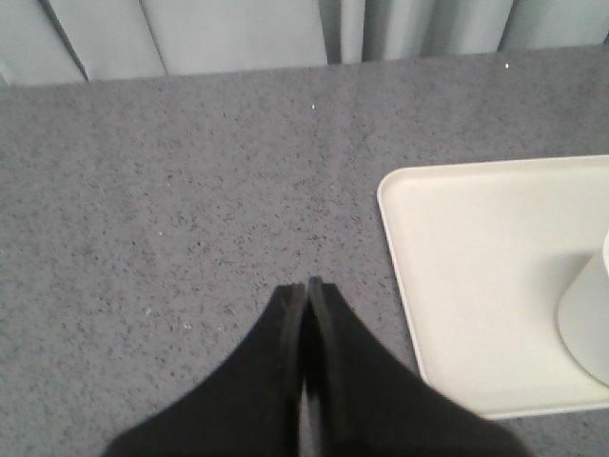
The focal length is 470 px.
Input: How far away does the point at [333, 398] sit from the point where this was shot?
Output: about 0.071 meters
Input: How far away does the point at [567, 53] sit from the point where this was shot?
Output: about 0.574 meters
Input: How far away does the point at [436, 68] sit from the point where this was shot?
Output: about 0.561 meters
